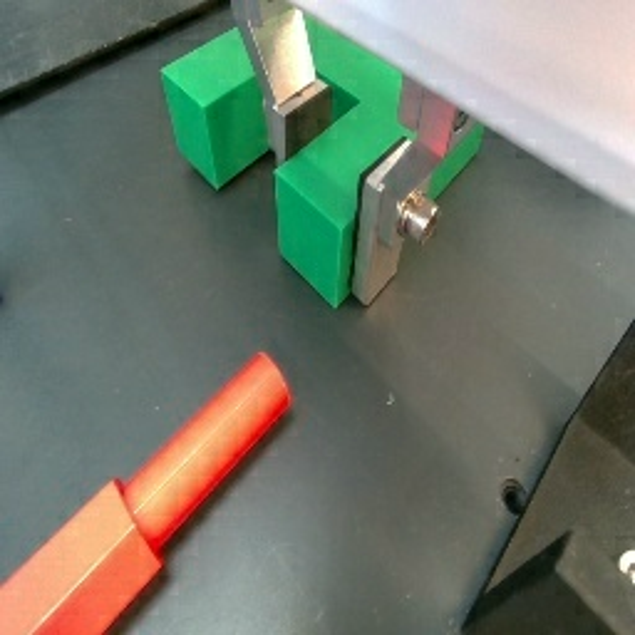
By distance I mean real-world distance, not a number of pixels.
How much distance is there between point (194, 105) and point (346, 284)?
8.4cm

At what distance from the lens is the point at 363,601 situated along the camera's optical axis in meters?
0.097

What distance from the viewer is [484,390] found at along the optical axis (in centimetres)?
12.4

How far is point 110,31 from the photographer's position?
0.229 metres

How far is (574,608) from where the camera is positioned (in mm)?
56

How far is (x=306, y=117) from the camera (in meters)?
0.138

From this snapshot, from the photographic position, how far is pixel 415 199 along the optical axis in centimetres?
11.5

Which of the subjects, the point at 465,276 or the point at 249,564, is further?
the point at 465,276

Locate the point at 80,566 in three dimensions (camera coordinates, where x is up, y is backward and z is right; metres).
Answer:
(-0.040, -0.083, -0.049)

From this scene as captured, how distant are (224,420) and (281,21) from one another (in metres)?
0.096

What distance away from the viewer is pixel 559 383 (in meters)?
0.125

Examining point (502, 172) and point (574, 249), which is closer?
point (574, 249)

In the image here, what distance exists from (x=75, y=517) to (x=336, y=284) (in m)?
0.090

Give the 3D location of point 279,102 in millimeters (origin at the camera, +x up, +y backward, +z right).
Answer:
(55, -131, -11)

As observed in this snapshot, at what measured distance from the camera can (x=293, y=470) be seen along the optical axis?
0.113 meters

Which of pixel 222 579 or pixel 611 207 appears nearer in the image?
pixel 222 579

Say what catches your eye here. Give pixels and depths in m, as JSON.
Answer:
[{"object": "red peg", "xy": [150, 497], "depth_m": 0.092}]
